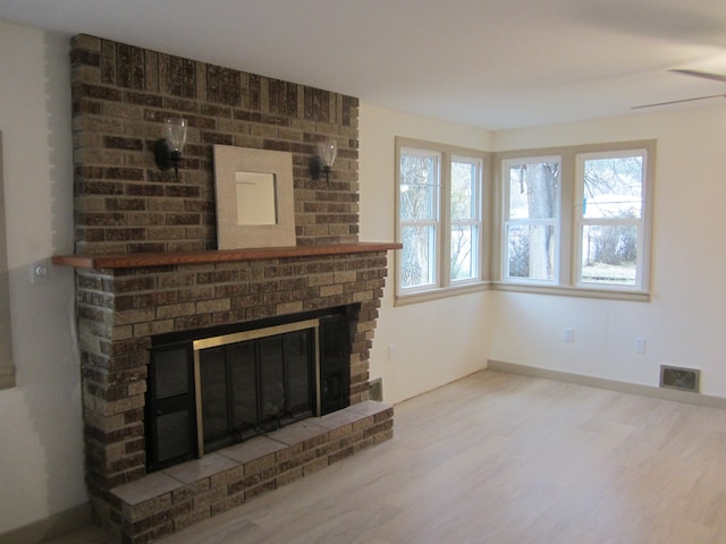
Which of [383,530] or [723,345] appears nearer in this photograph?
[383,530]

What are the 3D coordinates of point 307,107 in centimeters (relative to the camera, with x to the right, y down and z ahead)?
(-36, -108, 377)

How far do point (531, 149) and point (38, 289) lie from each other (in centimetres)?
441

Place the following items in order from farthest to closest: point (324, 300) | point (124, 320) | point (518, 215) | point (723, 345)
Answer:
point (518, 215) → point (723, 345) → point (324, 300) → point (124, 320)

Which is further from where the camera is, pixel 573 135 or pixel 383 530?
pixel 573 135

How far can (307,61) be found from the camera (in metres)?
3.18

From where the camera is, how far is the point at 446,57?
10.2 feet

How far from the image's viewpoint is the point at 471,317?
18.6ft

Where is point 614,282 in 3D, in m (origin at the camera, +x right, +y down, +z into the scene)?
(2.27, 0.10, 5.20)

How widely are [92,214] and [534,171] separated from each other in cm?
420

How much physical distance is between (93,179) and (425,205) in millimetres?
3000

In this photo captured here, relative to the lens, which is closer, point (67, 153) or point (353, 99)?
point (67, 153)

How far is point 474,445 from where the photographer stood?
392cm

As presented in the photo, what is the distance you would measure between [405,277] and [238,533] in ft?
8.69

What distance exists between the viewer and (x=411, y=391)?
16.3ft

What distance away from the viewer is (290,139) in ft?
12.0

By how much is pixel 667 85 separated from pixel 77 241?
3.69 metres

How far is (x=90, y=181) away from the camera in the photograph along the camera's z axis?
274cm

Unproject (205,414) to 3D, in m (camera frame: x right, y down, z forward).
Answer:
(-0.89, 0.81, 3.27)

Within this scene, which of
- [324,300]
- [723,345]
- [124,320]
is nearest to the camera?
[124,320]

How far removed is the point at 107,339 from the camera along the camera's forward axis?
8.81 feet

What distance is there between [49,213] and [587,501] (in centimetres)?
314

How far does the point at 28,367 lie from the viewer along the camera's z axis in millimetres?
2730
